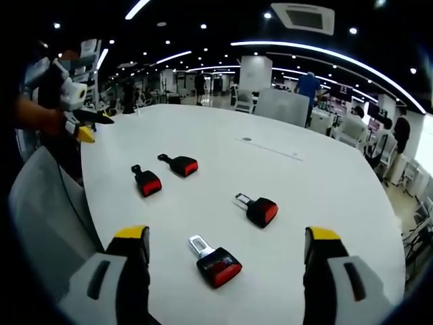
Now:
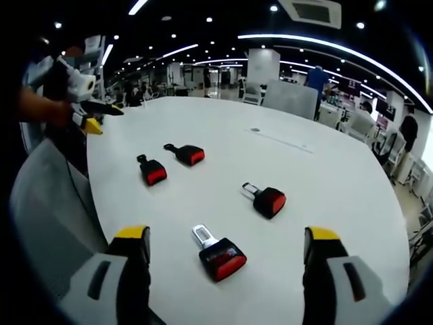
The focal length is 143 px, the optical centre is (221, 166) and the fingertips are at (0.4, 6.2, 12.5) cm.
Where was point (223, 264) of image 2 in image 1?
[220, 271]
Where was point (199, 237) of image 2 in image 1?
[196, 247]
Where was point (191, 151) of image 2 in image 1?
[185, 162]
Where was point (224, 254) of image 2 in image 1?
[220, 263]
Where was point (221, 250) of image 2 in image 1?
[217, 259]
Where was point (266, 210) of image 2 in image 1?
[259, 219]
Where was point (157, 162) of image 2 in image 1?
[151, 173]
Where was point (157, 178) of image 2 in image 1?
[152, 189]
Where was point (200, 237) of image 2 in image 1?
[197, 247]
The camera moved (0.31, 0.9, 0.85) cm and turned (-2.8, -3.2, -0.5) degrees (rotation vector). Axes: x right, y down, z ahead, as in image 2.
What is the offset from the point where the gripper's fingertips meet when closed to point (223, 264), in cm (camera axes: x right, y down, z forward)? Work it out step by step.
In image 1: (220, 271)
Lens distortion: too large to triangulate
Depth: about 14.0 cm
Right of the camera: about 0.2 cm
Down from the camera: about 11.4 cm
Offset = (right, down, depth) - fingertips = (0.2, 11.4, 14.0) - (0.4, 6.2, 12.5) = (-0.2, 5.2, 1.5) cm
Would the fingertips close on that exact spot? no
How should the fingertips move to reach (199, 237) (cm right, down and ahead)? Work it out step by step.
In image 1: (196, 247)
Lens distortion: too large to triangulate
Depth: about 18.9 cm
Right of the camera: about -3.2 cm
Down from the camera: about 10.4 cm
Offset = (right, down, depth) - fingertips = (-3.2, 10.4, 18.9) - (0.4, 6.2, 12.5) = (-3.6, 4.2, 6.4) cm
Would the fingertips close on that exact spot? no
